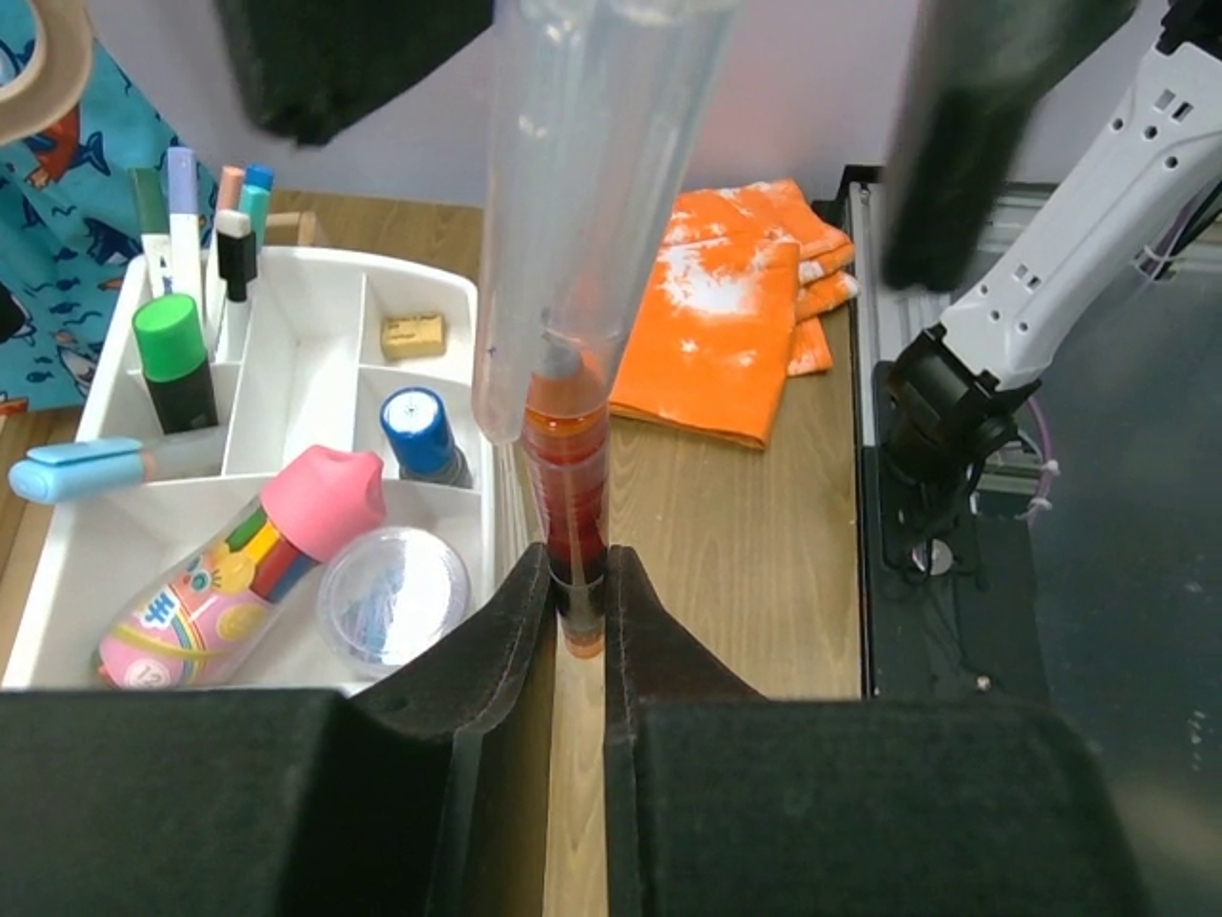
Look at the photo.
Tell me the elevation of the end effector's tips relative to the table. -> The drop is 39.4 cm.
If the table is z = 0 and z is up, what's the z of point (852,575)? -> Its height is 0.0 cm.
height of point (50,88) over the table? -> It's 37.6 cm up.
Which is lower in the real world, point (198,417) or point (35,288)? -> Point (35,288) is lower.
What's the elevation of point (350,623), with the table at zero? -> It's 25.4 cm up.
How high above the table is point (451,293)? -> It's 22.9 cm up.
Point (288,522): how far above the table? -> Its height is 27.7 cm.
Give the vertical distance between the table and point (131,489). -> It's 26.2 cm up.
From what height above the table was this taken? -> It's 53.2 cm up.
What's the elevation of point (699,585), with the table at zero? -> It's 0.0 cm up.
